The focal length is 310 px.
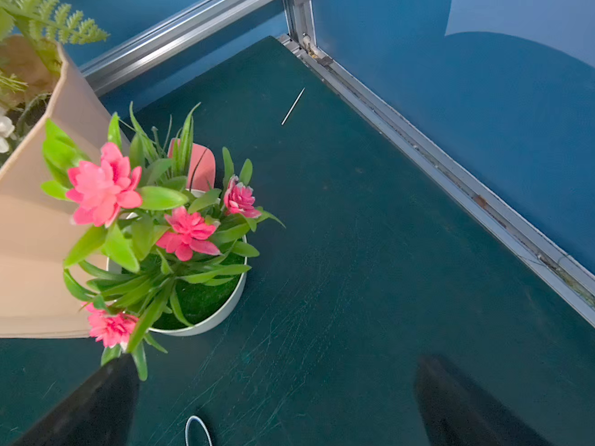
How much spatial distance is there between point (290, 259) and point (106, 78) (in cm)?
32.0

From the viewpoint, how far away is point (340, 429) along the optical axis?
23.1cm

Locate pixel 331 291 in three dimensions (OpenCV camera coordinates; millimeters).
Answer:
(29, 56, 279)

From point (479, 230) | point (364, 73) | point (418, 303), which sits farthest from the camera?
point (364, 73)

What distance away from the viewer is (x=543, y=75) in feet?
0.812

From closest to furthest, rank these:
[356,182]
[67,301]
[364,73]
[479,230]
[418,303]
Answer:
[67,301]
[418,303]
[479,230]
[356,182]
[364,73]

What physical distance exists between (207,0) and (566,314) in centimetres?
49.3

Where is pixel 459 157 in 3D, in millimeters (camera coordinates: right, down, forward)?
(187, -73, 371)

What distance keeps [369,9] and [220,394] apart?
425 millimetres

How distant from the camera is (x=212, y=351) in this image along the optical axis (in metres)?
0.267

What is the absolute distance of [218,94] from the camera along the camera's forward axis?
43.7 cm

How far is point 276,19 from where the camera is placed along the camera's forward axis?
0.487m

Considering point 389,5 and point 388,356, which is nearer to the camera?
point 388,356

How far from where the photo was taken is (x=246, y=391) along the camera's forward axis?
0.819ft

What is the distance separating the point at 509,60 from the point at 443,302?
19.4cm

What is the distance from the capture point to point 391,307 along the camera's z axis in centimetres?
26.6

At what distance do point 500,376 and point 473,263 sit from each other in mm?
80

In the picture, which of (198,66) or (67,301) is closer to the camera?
(67,301)

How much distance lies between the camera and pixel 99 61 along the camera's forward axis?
0.352 meters

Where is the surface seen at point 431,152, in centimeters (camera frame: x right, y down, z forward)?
(16.2, -8.2, 38.5)

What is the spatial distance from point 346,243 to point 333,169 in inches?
3.40

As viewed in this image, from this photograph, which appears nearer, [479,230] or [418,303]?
[418,303]

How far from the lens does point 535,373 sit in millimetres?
233
